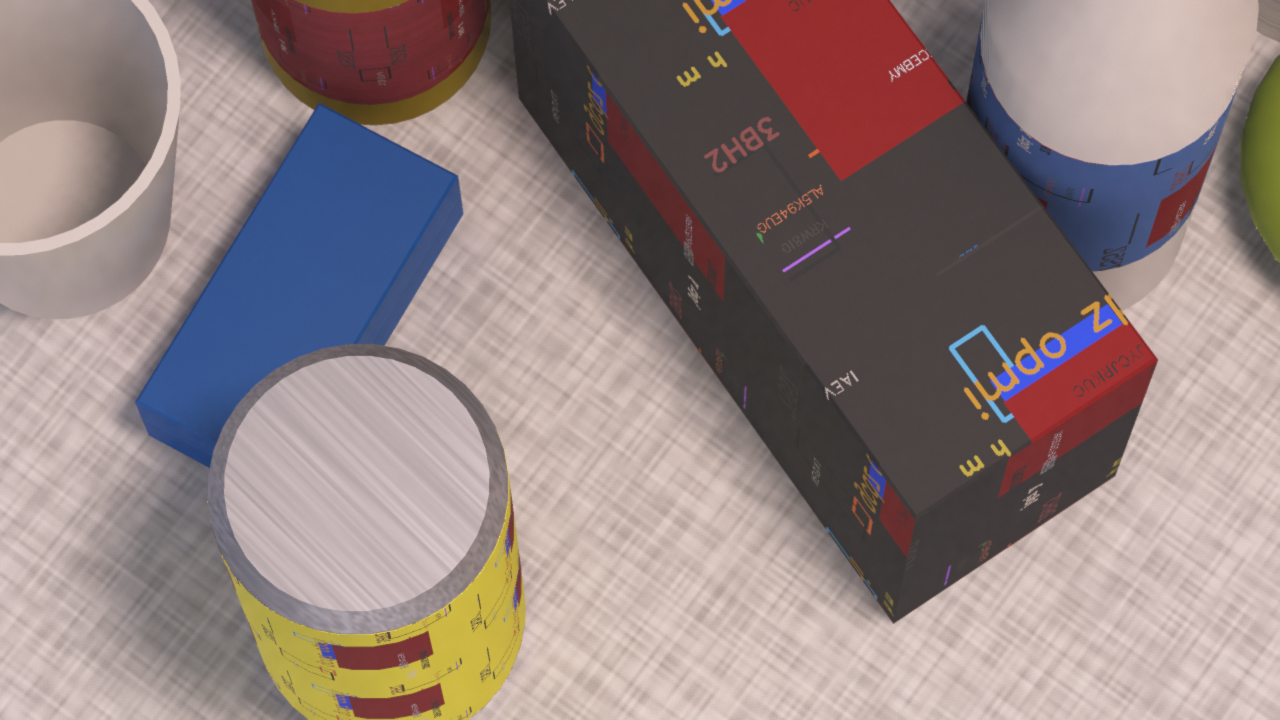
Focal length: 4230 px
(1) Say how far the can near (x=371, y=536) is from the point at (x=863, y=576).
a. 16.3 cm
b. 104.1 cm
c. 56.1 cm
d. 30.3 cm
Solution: a
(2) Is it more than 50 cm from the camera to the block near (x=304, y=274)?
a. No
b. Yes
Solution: b
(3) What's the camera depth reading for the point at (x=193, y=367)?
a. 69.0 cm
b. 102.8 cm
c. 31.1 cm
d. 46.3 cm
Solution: b
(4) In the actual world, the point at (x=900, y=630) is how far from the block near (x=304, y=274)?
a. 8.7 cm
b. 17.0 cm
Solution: b
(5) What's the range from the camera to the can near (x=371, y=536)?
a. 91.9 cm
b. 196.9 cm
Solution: a
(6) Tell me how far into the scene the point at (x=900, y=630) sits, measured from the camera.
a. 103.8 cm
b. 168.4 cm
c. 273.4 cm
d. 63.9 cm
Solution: a
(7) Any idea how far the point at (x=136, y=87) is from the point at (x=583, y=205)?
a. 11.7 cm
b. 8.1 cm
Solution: a
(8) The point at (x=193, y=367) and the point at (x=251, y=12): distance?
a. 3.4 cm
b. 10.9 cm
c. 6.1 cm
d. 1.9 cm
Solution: b
